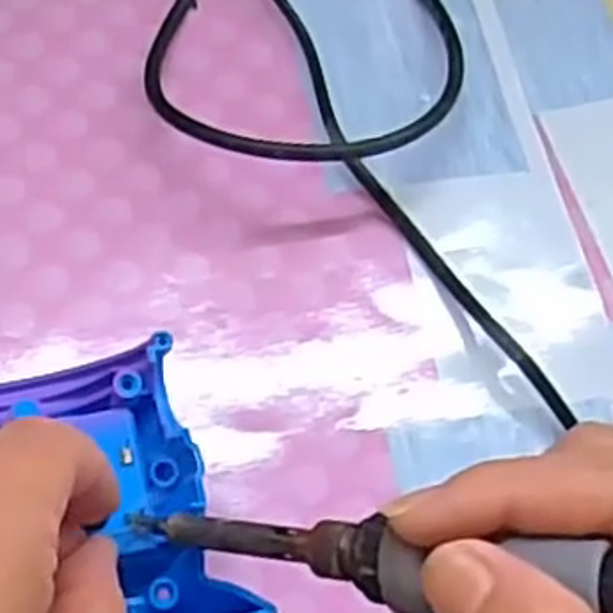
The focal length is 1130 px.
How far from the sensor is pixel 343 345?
34.9 centimetres

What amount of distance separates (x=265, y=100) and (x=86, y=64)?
0.064 m

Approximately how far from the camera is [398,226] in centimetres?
36.9

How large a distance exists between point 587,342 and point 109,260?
15.2cm

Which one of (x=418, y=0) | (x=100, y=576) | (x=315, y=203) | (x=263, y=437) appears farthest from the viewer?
(x=418, y=0)

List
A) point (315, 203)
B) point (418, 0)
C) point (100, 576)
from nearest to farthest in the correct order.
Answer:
point (100, 576)
point (315, 203)
point (418, 0)

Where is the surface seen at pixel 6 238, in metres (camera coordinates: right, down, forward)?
(-0.094, -0.021, 0.350)

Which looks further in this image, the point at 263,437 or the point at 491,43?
the point at 491,43

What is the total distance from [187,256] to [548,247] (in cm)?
11.7

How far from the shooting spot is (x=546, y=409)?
1.120 feet

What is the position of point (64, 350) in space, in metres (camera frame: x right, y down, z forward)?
(-0.072, 0.013, 0.336)

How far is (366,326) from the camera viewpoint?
0.352m

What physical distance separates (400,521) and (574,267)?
6.40 inches

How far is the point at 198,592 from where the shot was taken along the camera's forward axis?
0.286 meters

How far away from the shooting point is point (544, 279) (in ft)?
1.202

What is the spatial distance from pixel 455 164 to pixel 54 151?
0.441ft

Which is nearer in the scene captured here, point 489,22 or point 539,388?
point 539,388

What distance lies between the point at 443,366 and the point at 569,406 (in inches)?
1.52

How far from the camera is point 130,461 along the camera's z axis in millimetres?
296

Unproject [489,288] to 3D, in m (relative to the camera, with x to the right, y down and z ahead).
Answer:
(0.058, -0.006, 0.364)

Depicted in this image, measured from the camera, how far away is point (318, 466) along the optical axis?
1.087ft

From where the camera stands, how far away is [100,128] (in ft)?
1.228

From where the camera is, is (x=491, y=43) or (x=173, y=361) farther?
(x=491, y=43)
